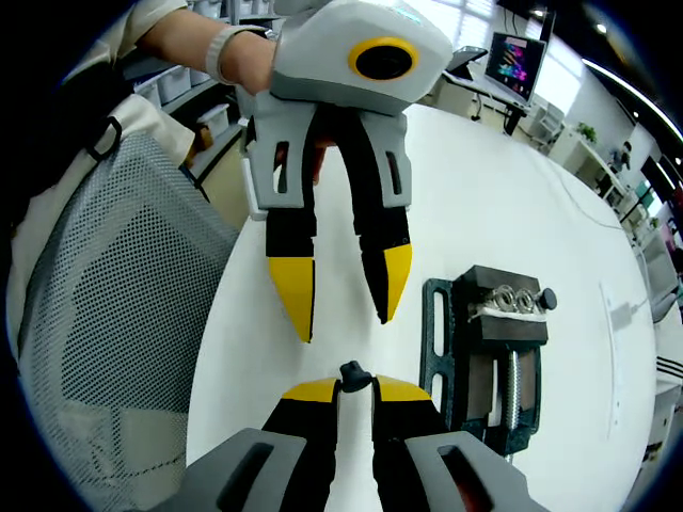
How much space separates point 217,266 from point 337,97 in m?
0.195

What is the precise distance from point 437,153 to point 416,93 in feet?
0.912

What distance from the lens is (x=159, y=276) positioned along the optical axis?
0.485 feet

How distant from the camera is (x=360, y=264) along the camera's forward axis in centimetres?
20.3

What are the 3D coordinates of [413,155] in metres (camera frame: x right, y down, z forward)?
(0.093, -0.176, 0.301)

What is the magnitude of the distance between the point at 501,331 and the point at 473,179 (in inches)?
9.89

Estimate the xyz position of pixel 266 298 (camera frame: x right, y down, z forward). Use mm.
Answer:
(-72, 22, 181)

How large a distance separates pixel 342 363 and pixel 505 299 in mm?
134

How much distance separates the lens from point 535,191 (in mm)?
311

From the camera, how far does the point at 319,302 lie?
0.183 m

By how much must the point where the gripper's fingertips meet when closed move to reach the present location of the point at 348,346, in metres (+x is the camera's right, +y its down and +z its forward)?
(-0.007, -0.004, 0.042)

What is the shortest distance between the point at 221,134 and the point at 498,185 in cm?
191.2

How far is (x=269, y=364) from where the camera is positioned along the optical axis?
156 millimetres

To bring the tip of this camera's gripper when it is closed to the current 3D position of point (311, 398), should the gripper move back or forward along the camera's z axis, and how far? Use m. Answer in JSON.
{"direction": "back", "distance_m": 0.046}

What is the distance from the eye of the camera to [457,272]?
20.7 centimetres

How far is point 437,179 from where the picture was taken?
0.275m

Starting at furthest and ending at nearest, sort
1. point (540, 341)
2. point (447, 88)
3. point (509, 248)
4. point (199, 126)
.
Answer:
point (447, 88), point (199, 126), point (509, 248), point (540, 341)

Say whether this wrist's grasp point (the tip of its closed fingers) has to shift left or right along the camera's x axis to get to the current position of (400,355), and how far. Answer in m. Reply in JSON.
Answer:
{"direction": "right", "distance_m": 0.034}

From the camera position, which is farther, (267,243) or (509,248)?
(509,248)

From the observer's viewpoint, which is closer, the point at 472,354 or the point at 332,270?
the point at 472,354

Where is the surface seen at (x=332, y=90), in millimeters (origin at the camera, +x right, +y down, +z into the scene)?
(-9, -84, 79)

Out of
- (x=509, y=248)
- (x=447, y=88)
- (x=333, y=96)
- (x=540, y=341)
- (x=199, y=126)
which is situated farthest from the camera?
(x=447, y=88)

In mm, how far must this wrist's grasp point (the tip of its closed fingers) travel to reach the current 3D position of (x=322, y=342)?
50

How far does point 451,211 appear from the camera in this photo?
247 mm

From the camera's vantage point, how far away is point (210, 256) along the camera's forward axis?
0.197 metres

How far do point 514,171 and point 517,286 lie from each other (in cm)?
33.6

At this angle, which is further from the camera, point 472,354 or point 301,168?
point 472,354
